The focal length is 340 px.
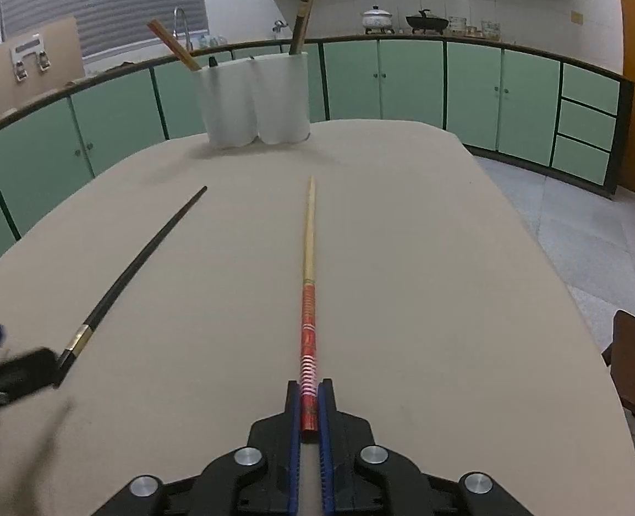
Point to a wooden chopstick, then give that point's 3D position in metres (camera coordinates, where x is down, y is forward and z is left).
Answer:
(309,258), at (0.000, 0.201, 0.005)

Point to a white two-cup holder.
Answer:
(252, 99)

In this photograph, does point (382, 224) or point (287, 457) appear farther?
point (382, 224)

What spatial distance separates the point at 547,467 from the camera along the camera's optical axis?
0.09 meters

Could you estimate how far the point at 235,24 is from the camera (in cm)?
212.8

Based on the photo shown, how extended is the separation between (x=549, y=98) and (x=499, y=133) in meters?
0.44

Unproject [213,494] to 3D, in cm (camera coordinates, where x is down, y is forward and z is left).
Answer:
(4.9, 5.6, 2.2)

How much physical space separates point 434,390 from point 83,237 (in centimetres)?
33.6

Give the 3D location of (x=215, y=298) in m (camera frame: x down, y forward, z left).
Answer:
(0.022, 0.183, 0.057)

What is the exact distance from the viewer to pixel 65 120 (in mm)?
1077

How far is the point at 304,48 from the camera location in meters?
2.10

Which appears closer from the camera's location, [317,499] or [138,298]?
[317,499]

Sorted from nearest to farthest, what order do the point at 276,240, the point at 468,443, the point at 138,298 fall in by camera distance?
the point at 468,443 < the point at 138,298 < the point at 276,240

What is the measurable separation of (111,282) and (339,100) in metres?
2.53

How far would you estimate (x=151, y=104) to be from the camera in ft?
4.60

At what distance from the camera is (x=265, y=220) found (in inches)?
10.06

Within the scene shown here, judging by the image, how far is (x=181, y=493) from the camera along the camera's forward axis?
0.06 metres

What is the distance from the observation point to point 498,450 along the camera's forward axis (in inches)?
3.80

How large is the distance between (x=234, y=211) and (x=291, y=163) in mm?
117
